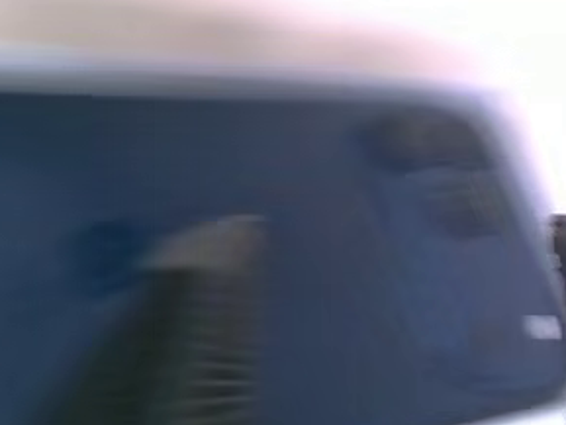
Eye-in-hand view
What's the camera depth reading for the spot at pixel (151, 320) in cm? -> 7.1
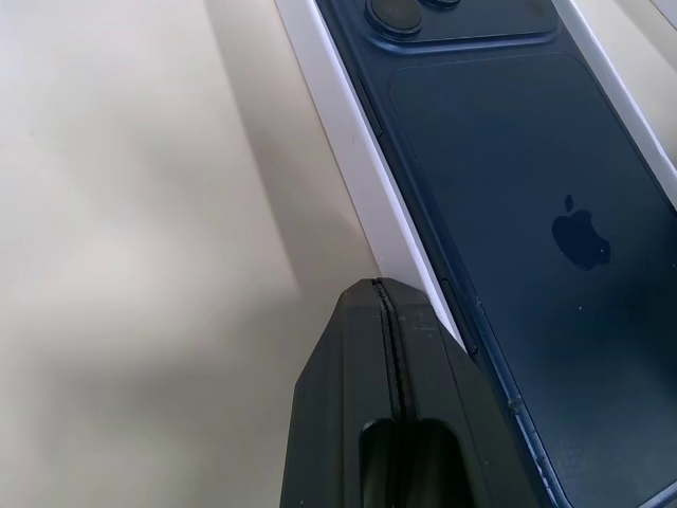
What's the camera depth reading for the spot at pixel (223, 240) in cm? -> 10.4
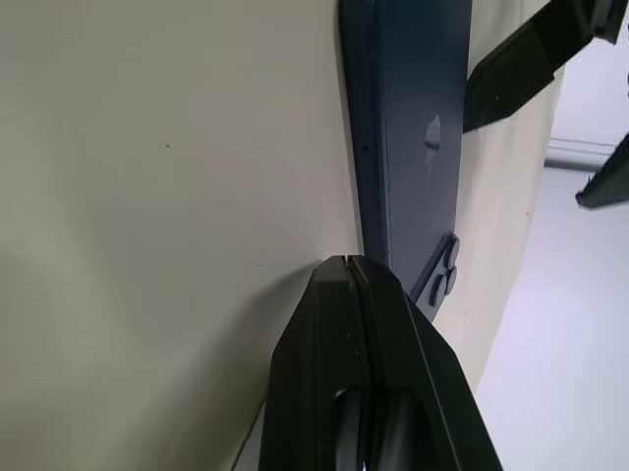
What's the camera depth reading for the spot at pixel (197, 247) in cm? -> 6.6
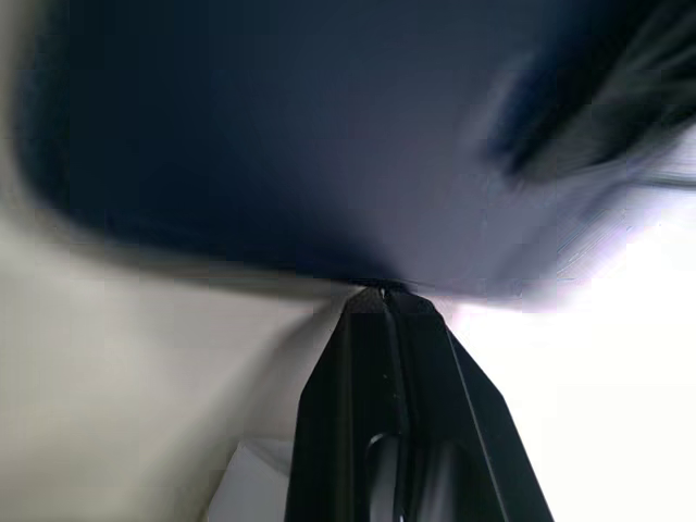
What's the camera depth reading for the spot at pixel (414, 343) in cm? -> 6.7
